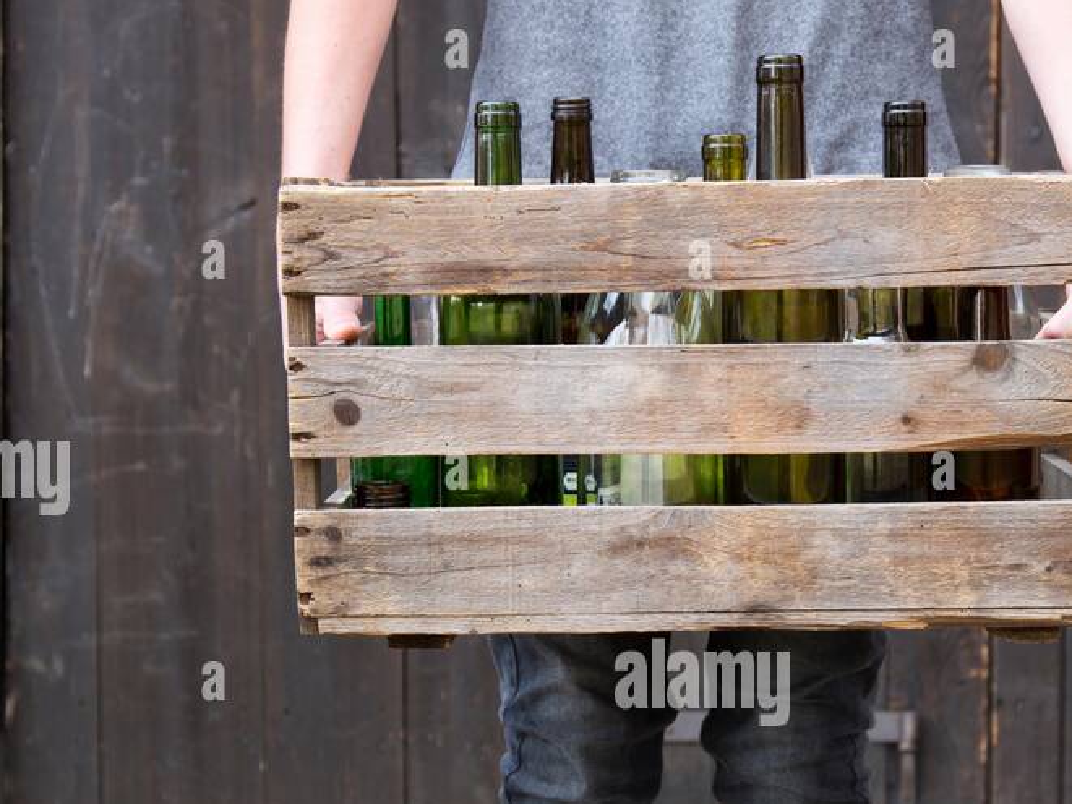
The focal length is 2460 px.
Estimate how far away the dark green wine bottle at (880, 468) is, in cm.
202.5
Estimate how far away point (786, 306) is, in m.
2.051
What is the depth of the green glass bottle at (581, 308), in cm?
207.8
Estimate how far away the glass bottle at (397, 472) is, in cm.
199.6
